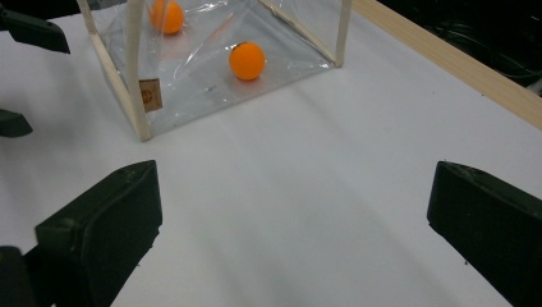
width across the orange ball at (x=247, y=56) (millimetres)	40
viewer distance to the wooden strip at (x=506, y=92) (millimetres)	363
distance camera to the orange ball at (x=247, y=56) (millimetres)	301
